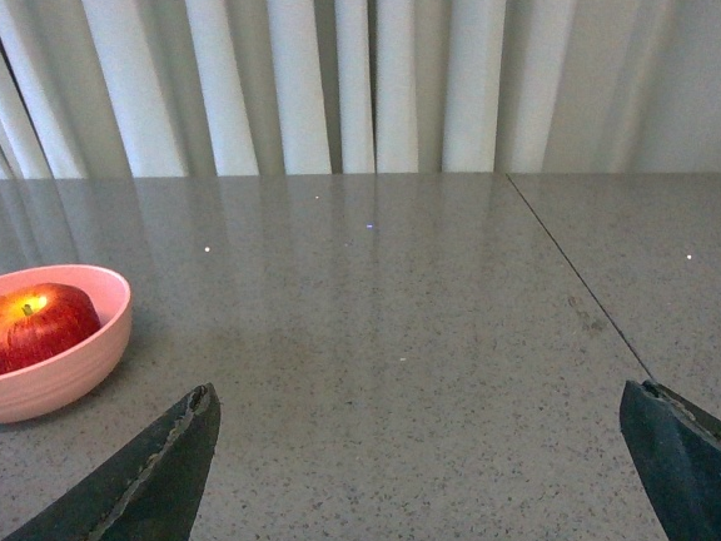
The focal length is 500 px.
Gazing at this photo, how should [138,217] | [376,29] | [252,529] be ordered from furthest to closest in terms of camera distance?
[376,29]
[138,217]
[252,529]

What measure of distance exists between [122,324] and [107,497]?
0.280 meters

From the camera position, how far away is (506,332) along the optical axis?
0.381m

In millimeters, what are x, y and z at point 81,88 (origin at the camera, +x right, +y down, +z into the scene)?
(-388, -254, 698)

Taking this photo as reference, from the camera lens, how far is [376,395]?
12.78 inches

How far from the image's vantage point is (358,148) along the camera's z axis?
2.319 feet

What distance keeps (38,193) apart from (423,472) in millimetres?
653

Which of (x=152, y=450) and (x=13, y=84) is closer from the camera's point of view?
(x=152, y=450)

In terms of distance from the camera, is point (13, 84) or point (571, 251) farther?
point (13, 84)

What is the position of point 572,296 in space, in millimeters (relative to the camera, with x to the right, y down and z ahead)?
(182, 22, 425)

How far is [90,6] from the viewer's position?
0.624 metres

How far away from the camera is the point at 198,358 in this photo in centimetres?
36.2

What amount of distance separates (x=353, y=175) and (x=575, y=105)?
325 millimetres

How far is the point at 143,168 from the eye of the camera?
0.729 metres

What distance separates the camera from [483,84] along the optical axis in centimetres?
66.0

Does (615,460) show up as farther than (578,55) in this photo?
No

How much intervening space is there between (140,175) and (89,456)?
53.6 centimetres

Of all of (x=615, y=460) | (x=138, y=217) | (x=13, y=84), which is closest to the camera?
(x=615, y=460)

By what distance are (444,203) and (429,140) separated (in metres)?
0.152

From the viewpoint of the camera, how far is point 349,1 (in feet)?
1.996

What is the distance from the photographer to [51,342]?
29.8 cm

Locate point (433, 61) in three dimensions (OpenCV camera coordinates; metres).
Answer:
(0.098, -0.279, 0.671)

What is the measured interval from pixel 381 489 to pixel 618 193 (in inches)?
21.40
